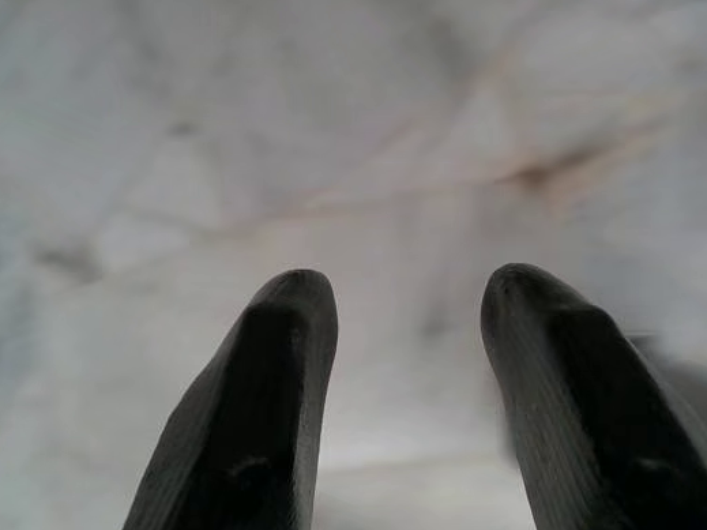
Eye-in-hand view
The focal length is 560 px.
<question>Q: distance between the surface at 166,104 and the surface at 3,42? I need it in centimeters.</question>
<answer>29.2 centimetres.</answer>
<question>How far away does the surface at 210,198 sit from the point where this was shot? I need it in centimeters.</question>
<answer>78.8 centimetres.</answer>
<question>How far away from the viewer does the surface at 166,104 sit? I need it in centimeters.</question>
<answer>80.6 centimetres.</answer>
<question>camera distance: the surface at 353,412 less than the surface at 3,42?</question>
<answer>Yes.</answer>
<question>How far from the surface at 353,412 is the surface at 210,198? I need it in centimeters.</question>
<answer>35.4 centimetres.</answer>
